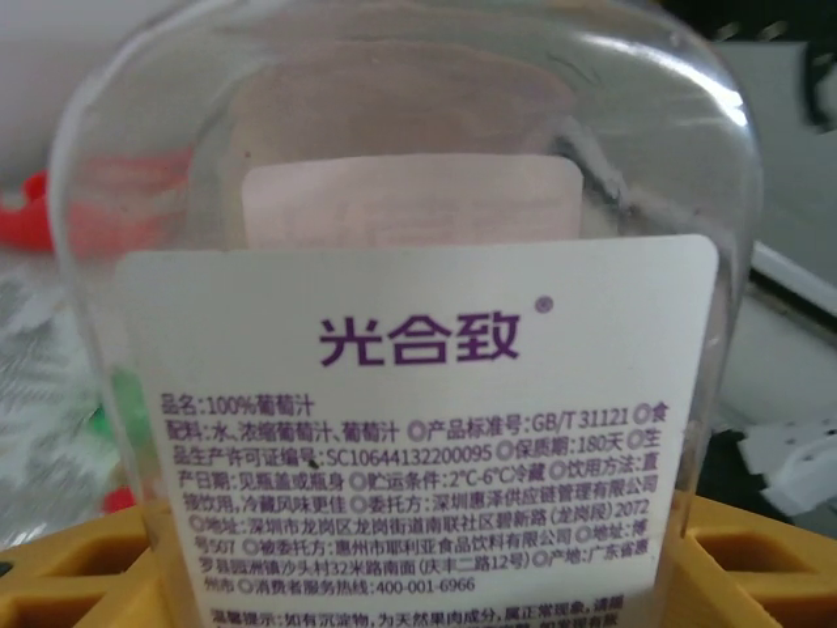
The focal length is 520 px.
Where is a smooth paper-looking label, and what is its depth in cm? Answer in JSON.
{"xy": [408, 437], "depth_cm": 5.4}
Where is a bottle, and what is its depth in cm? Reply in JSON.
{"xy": [411, 271], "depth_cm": 4.9}
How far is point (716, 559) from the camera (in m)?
0.070
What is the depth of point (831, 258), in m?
0.665
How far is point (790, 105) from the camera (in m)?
0.608
